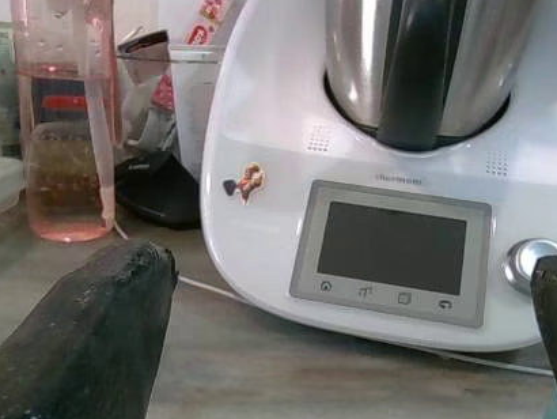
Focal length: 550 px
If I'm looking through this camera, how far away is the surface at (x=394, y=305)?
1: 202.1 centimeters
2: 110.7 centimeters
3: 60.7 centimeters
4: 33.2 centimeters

4

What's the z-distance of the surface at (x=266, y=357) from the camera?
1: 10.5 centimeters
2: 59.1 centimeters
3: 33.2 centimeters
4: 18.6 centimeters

3

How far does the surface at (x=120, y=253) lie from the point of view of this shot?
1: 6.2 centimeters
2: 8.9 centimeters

2

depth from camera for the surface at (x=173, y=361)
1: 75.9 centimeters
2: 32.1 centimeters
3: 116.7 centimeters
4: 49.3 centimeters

2

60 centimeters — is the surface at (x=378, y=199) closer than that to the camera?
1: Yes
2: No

1

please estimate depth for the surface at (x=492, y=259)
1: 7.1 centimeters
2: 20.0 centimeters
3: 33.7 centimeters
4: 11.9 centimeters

3

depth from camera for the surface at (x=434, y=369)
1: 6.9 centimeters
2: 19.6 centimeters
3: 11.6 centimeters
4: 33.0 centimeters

4

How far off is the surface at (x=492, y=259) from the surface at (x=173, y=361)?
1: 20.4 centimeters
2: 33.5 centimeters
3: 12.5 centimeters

1

